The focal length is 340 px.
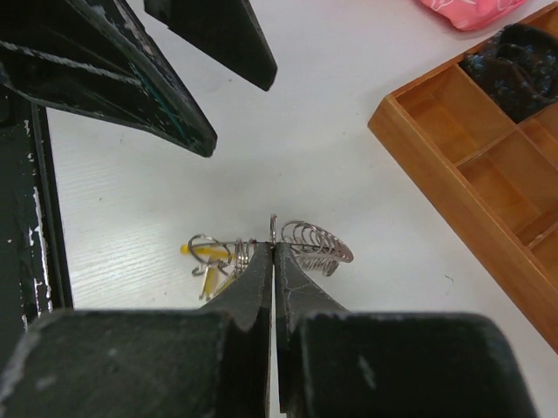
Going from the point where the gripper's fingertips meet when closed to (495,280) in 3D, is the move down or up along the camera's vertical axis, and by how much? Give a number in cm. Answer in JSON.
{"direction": "down", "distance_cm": 4.7}

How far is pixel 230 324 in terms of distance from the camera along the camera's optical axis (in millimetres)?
38

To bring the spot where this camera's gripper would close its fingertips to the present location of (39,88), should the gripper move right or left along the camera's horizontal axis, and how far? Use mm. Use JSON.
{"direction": "left", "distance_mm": 91}

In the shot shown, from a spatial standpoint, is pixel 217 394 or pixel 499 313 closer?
pixel 217 394

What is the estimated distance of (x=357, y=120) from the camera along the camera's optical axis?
34.7cm

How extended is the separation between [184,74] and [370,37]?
21.5 cm

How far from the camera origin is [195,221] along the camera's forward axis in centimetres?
29.3

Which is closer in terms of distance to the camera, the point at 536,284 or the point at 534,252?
the point at 536,284

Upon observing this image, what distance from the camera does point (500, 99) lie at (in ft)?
1.00

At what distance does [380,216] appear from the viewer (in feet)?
1.03

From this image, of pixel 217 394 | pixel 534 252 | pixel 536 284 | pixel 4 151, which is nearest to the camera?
pixel 217 394

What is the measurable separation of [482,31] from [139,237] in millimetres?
453

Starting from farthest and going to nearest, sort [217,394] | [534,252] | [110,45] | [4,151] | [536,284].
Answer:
[534,252] → [4,151] → [536,284] → [110,45] → [217,394]

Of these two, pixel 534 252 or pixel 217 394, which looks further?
pixel 534 252

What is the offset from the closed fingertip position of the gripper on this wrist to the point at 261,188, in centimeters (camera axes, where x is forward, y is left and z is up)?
(16.0, 1.3, 3.6)

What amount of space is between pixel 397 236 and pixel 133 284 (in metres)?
0.23

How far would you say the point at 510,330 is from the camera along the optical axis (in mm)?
291

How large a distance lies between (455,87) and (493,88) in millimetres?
37

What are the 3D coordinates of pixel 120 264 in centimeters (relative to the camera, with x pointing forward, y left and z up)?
(27.4, 12.8, -4.4)

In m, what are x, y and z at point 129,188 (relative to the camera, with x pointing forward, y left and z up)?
(0.296, 0.130, 0.019)

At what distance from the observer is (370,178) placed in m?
0.33

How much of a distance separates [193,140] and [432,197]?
0.26 meters

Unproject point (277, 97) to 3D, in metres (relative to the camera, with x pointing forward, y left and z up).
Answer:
(0.345, 0.001, 0.115)

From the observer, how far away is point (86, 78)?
12.8 cm

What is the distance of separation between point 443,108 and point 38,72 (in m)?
0.36

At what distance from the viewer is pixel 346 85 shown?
1.181ft

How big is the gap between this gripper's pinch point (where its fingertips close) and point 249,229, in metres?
0.15
